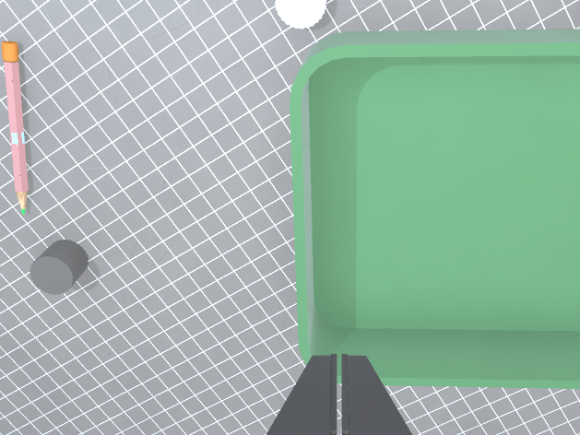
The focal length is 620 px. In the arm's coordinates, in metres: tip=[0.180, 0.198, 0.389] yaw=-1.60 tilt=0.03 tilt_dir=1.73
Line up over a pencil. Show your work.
Pencil: pixel (16, 120)
Where the gripper would land: (350, 91)
Offset right in the image ≈ -0.223 m
Offset up in the image ≈ -0.019 m
Image right, in the arm's axes = (cos(yaw), sin(yaw)) = (cos(-1.60), sin(-1.60)) = (-0.029, -1.000)
Image up, in the arm's axes = (-sin(yaw), cos(yaw)) = (1.000, -0.029)
Move = offset right × image right + offset up × image up = -0.223 × (-0.029, -1.000) + (-0.019) × (1.000, -0.029) = (-0.013, 0.224) m
Target = tip + move = (0.180, 0.198) + (-0.013, 0.224) = (0.167, 0.422) m
Length of the move = √((-0.013)² + 0.224²) = 0.224 m
Lined up to begin with (within 0.02 m)? 0.224 ≥ 0.02, so no
